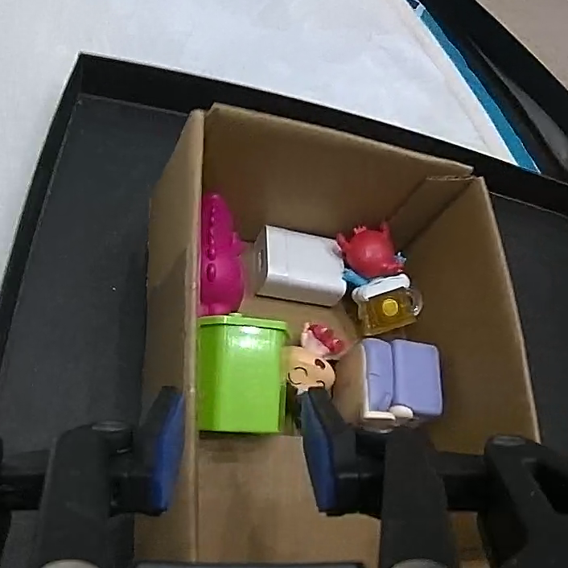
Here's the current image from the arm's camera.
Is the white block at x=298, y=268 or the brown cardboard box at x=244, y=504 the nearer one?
brown cardboard box

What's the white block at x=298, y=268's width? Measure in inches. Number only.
2

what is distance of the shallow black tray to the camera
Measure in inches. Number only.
11

